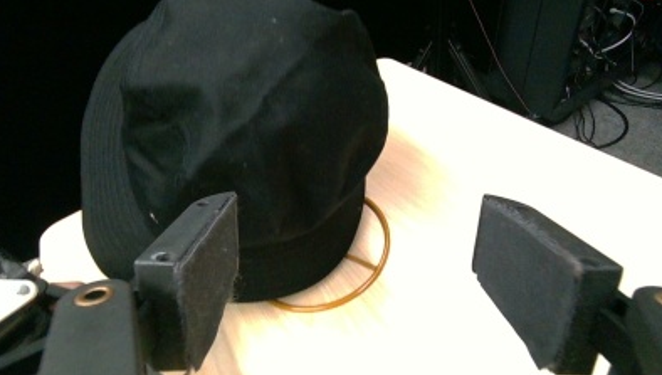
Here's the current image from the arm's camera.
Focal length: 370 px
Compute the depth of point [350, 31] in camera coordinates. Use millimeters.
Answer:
218 mm
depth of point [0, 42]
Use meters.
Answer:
0.810 m
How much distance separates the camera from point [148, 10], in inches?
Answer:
37.2 in
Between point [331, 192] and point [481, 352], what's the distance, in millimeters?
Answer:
183 mm
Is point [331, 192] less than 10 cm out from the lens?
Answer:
No
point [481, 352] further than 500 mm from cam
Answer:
No
